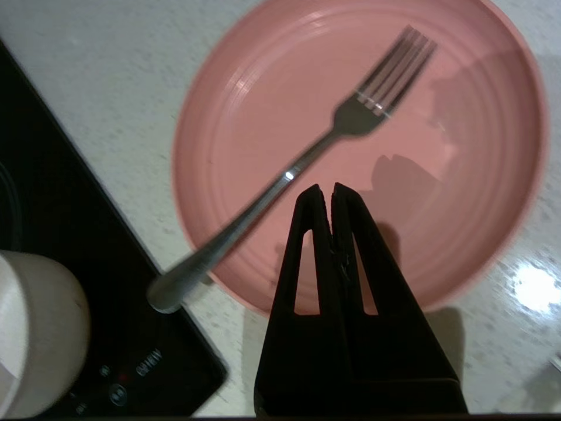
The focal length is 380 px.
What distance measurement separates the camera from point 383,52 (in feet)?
0.671

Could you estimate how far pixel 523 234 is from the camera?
0.166 metres

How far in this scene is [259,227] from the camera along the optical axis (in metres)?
0.218

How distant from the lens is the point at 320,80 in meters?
0.218

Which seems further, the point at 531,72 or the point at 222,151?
the point at 222,151

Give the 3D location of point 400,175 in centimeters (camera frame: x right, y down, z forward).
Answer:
(6.1, -1.8, 19.4)

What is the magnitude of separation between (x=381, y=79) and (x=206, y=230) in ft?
0.423

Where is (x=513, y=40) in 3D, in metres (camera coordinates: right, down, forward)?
(0.106, -0.077, 0.168)

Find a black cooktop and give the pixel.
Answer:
[9, 192]

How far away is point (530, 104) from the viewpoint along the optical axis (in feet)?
0.547

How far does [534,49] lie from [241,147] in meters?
0.160

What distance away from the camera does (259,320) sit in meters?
0.221

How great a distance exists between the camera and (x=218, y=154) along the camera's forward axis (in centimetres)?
23.7

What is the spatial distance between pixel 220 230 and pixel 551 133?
0.558 ft

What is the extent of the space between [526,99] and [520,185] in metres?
0.039

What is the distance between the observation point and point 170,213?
0.848 ft
